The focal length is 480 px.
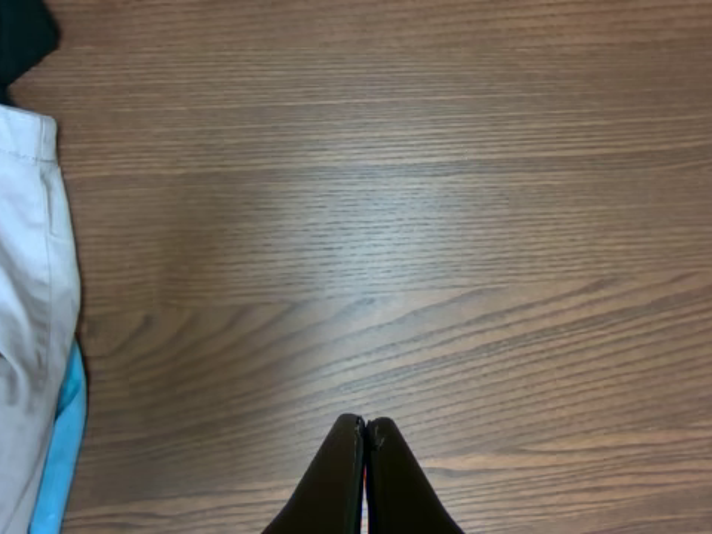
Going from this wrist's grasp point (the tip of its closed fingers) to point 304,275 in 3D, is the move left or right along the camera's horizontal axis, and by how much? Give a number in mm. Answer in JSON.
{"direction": "left", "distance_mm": 36}

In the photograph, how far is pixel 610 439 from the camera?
0.36 m

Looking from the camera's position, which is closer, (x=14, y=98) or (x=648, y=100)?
(x=14, y=98)

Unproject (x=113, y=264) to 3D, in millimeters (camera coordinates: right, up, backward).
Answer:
(-155, 1, -312)

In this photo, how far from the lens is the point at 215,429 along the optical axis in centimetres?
32.2

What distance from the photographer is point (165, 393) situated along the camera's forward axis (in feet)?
1.04

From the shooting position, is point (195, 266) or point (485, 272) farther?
point (485, 272)

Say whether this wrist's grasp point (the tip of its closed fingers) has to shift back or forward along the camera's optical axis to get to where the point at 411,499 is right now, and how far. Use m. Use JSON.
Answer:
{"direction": "back", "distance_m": 0.033}

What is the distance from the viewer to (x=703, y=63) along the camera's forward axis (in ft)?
1.20

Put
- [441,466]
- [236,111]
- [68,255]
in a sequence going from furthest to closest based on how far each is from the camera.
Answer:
1. [441,466]
2. [236,111]
3. [68,255]

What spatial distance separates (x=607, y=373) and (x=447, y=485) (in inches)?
5.83

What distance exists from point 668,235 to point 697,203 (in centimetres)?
3.6

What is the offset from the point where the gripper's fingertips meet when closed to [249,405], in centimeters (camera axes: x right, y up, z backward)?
(-7.3, -5.9, -22.9)

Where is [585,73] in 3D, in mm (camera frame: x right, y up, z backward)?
(171, 145, -353)

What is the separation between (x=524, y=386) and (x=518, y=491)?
7.9 centimetres

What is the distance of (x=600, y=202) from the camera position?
356 millimetres

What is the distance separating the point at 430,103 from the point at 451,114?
0.67 inches

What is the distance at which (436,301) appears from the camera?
0.34 metres

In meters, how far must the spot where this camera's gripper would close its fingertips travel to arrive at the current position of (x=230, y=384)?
0.25

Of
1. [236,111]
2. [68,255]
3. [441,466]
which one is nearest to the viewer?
[68,255]

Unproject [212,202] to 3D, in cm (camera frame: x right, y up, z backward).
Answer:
(-9.4, 4.2, -32.0)

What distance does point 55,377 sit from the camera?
27.9 cm

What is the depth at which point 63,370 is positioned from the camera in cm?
28.5

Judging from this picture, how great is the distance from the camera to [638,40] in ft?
1.18

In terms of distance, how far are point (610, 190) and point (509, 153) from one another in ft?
0.28

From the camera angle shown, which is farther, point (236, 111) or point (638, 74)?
point (638, 74)

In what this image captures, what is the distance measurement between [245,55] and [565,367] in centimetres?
31.7
